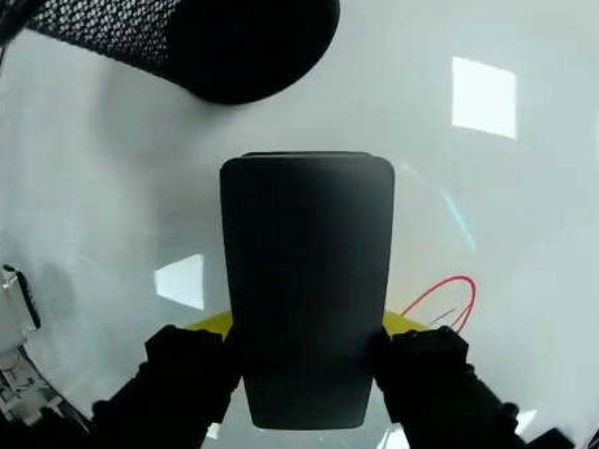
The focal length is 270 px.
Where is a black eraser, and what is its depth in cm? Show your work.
Location: (306, 288)
Opposite edges: (229, 291), (386, 291)
Size in the image = 386 − 229 = 157 px
True size ≈ 4.8 cm
Distance from the camera = focal length × true size ÷ size in the image = 270 × 4.8 ÷ 157 = 8.3 cm
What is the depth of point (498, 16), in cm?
7.8
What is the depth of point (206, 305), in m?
0.126
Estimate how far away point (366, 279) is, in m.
0.078
